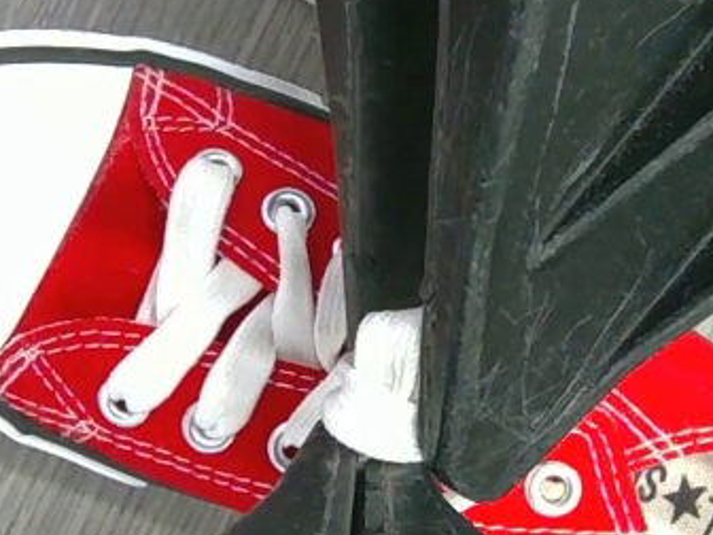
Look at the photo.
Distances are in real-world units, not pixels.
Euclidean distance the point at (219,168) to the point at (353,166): 2.0 in
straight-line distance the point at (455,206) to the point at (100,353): 3.4 in
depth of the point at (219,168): 6.9 in
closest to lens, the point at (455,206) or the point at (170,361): the point at (455,206)
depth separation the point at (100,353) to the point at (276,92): 1.1 in
